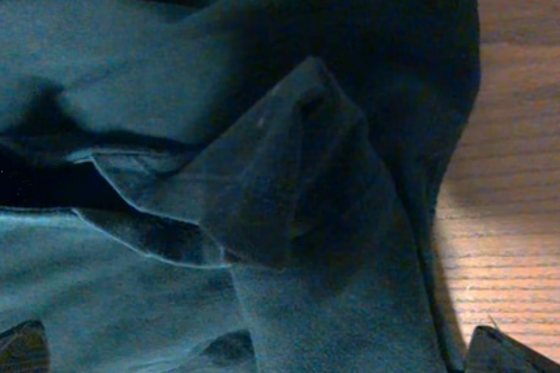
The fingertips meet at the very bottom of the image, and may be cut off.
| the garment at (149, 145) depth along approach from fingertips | 7 centimetres. |
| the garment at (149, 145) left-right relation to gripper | Left. |
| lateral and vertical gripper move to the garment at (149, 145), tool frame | Left: 4 centimetres / up: 3 centimetres. |
